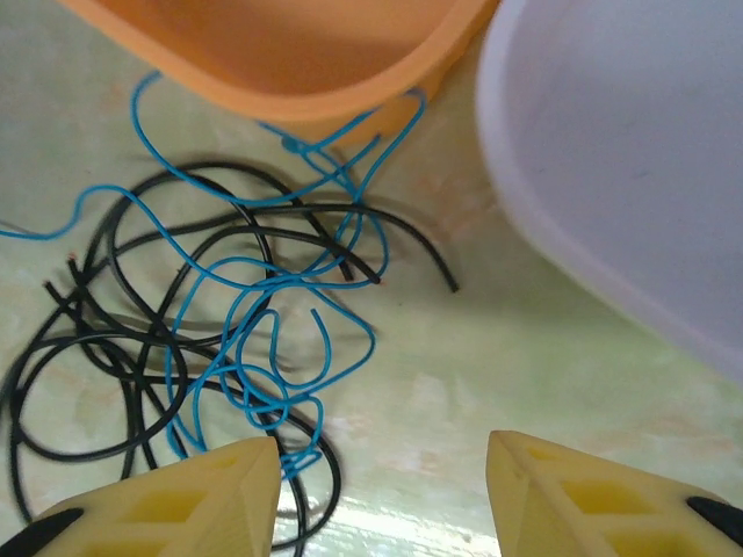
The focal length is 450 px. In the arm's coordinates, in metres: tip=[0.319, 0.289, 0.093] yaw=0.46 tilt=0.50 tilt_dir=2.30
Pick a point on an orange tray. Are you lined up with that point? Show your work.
Orange tray: at (291, 59)
Where the gripper would land: (411, 383)
Error right in the image ≈ -0.042 m
Error up in the image ≈ 0.126 m
Image right, in the arm's axes = (cos(yaw), sin(yaw)) = (cos(0.46), sin(0.46)) = (0.896, 0.444)
Image up, in the arm's axes = (-sin(yaw), cos(yaw)) = (-0.444, 0.896)
Move = error right × image right + error up × image up = -0.042 × (0.896, 0.444) + 0.126 × (-0.444, 0.896) = (-0.094, 0.094) m
Goal = tip + move = (0.319, 0.289) + (-0.094, 0.094) = (0.225, 0.383) m
Length of the move = √((-0.094)² + 0.094²) = 0.133 m
Lined up (within 0.02 m)? 0.133 ≥ 0.02, so no
